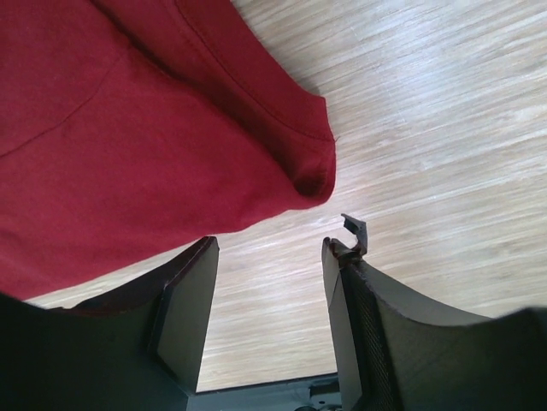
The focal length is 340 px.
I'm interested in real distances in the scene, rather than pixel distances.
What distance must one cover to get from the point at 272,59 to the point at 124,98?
7.4cm

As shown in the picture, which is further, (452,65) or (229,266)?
(229,266)

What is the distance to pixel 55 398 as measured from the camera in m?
0.047

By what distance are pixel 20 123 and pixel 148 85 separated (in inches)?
3.05

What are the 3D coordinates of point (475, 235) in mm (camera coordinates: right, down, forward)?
(121, 18, 200)

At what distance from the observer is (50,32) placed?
5.72 inches

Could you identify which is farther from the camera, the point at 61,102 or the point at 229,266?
the point at 229,266

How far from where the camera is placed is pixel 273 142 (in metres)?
0.165

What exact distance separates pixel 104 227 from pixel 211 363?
170 mm

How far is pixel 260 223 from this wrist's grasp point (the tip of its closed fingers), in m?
0.057

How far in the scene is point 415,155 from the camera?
6.77 inches

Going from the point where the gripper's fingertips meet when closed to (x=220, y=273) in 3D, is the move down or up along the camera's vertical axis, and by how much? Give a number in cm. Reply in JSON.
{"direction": "down", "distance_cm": 3.0}

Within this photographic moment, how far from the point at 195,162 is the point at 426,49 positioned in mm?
121

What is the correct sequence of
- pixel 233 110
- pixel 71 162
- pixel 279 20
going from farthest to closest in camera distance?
1. pixel 71 162
2. pixel 233 110
3. pixel 279 20

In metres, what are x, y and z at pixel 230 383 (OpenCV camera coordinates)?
(-0.044, 0.176, 0.328)

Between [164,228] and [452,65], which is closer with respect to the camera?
[452,65]

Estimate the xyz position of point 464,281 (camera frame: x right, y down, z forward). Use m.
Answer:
(0.128, 0.051, 0.223)

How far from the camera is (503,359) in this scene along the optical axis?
3.8 centimetres

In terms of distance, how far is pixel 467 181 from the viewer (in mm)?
179

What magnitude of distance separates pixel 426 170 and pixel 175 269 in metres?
0.139

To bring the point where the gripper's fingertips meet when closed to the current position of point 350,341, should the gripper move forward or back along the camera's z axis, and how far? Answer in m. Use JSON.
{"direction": "back", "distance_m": 0.052}

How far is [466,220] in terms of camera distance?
0.194 m

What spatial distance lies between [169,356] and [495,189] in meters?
0.182

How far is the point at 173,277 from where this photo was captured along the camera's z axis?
3.74 inches

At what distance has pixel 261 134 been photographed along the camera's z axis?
165 millimetres

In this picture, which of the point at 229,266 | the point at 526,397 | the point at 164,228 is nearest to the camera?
the point at 526,397

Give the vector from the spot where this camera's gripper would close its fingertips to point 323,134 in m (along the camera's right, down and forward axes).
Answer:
(0.026, -0.052, 0.011)
